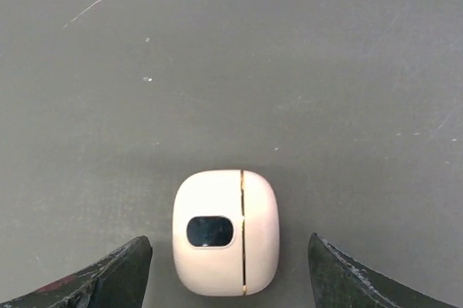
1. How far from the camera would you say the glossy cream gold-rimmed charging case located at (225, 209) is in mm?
139 millimetres
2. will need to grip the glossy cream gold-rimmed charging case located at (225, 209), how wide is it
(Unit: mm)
43 millimetres
